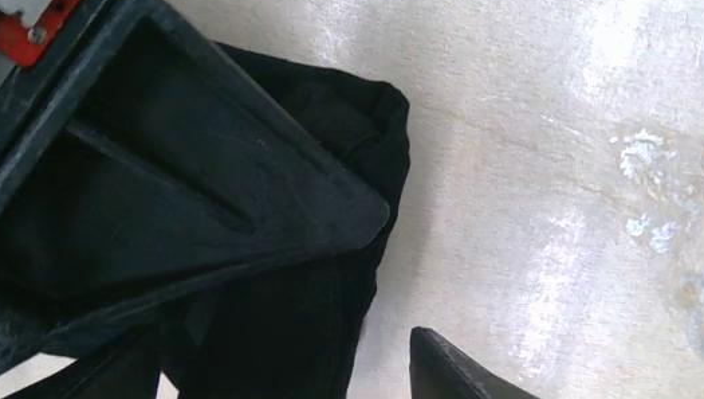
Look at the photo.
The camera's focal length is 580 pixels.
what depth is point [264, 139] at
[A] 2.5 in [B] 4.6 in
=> B
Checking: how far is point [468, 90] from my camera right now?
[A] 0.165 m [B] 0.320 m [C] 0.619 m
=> A
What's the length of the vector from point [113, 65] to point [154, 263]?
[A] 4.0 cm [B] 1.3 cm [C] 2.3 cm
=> A
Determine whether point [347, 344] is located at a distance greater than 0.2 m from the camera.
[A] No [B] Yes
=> A
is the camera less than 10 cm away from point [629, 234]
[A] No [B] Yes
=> A
